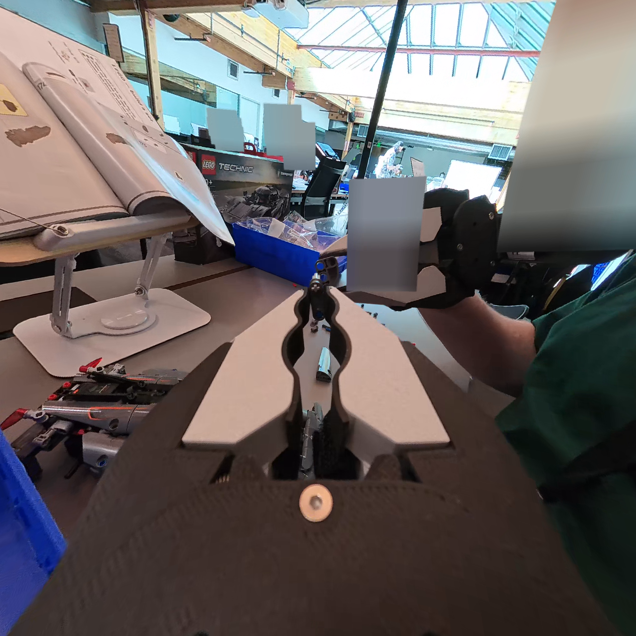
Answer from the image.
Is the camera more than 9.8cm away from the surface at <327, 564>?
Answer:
no
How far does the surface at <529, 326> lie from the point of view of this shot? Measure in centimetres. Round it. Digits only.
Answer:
37
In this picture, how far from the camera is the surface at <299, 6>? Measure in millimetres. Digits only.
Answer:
3563
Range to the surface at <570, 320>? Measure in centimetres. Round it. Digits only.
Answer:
29
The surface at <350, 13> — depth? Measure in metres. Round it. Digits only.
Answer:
4.85
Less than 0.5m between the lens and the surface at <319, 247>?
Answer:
no
